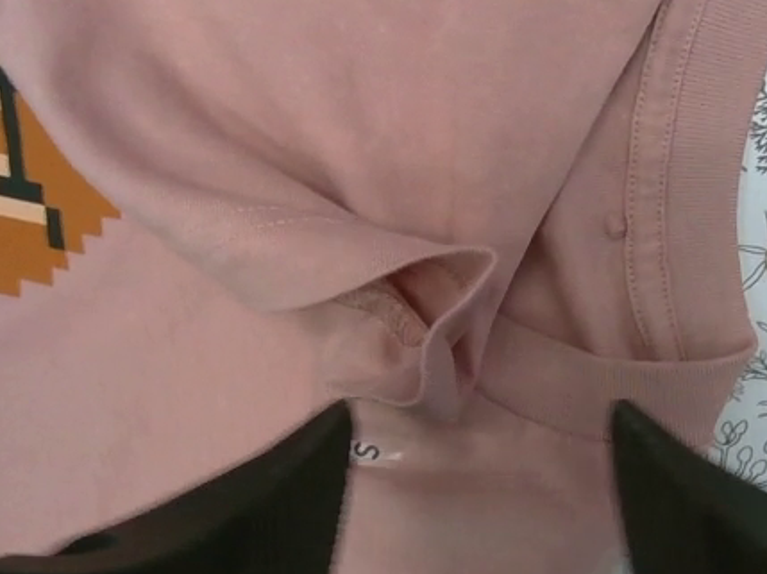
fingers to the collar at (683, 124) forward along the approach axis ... 2.6 inches
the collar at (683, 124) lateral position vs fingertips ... right by 1.9 inches
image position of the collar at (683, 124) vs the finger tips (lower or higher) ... higher
